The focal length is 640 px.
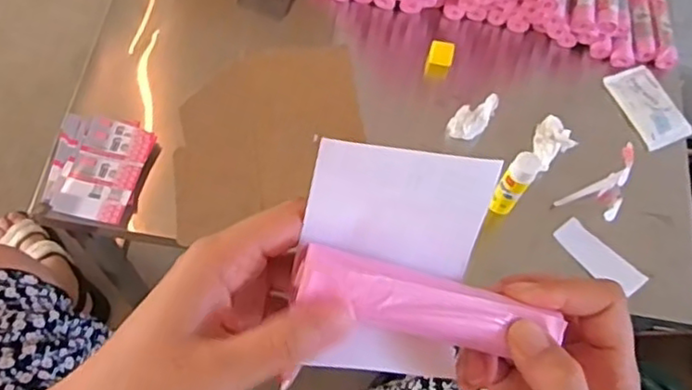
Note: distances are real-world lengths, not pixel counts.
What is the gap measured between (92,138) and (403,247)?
0.599 meters

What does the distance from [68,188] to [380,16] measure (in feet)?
1.645

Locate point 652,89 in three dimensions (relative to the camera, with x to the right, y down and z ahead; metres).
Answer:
(0.431, -0.148, 0.895)

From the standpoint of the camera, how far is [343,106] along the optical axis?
32.41 inches

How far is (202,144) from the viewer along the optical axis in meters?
0.775

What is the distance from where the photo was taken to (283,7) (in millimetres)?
926

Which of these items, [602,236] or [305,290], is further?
[602,236]

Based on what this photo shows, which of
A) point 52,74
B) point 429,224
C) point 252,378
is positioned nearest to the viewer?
point 252,378

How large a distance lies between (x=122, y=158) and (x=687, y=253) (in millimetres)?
705

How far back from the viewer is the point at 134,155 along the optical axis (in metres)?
0.760

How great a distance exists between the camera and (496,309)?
0.272 metres

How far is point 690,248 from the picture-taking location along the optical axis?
80.1 cm

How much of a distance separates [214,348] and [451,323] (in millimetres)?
99

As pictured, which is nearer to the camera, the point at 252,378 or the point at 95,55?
the point at 252,378

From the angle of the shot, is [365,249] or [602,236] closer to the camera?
[365,249]

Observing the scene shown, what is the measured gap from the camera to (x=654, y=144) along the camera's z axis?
0.865 m

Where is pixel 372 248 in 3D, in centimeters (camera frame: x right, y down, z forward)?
(1.2, 2.3, 27.8)

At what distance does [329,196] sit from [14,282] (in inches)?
20.10

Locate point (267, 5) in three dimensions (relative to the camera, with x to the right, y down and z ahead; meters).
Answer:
(-0.113, -0.274, 0.919)

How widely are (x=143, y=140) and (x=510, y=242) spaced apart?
473mm

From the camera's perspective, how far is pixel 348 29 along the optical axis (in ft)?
3.218

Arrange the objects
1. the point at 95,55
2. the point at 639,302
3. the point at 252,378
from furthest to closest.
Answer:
the point at 95,55
the point at 639,302
the point at 252,378

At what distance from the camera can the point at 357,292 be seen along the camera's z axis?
26.0cm
